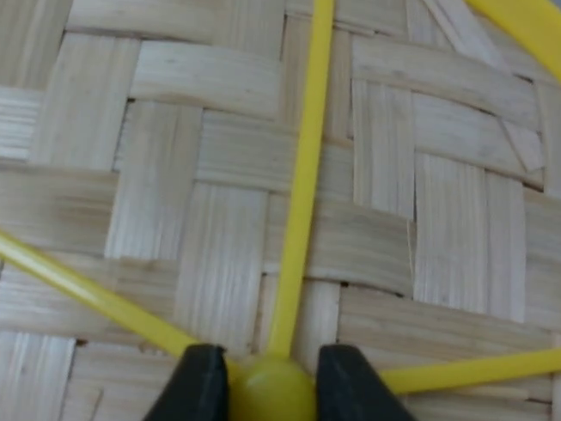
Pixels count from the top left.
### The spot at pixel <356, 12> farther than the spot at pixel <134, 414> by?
1.3 inches

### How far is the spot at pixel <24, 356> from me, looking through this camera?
4.7 inches

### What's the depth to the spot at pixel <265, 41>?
5.6 inches

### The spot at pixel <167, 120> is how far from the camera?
5.1 inches

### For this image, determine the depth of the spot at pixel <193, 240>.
4.9 inches

